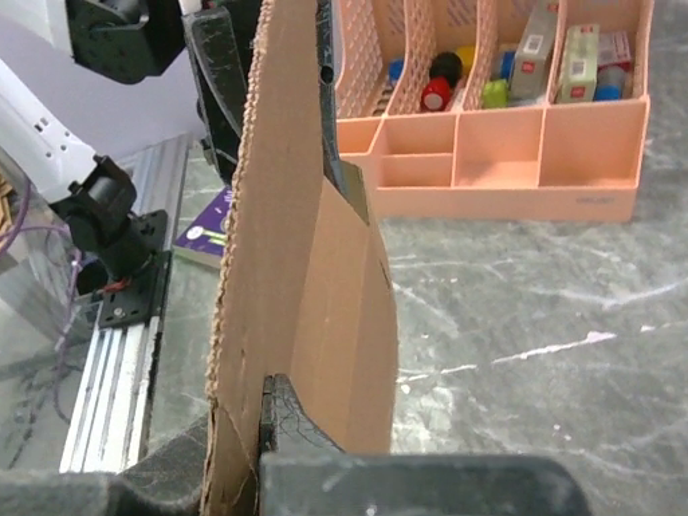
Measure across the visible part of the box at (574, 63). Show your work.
Physical size ≈ 3.6 cm
Edges: (561, 62), (597, 65)
Size in the image = sqrt((597 - 561)^2 + (65 - 62)^2) = 36 px
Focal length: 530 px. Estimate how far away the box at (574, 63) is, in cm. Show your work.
Distance from the camera = focal length * physical size / size in the image = 530 * 3.6 / 36 = 53.0 cm
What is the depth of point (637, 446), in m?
0.377
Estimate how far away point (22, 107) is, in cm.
50.5
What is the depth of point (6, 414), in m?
0.620
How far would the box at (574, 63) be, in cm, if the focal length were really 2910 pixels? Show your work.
Distance from the camera = focal length * physical size / size in the image = 2910 * 3.6 / 36 = 291.0 cm
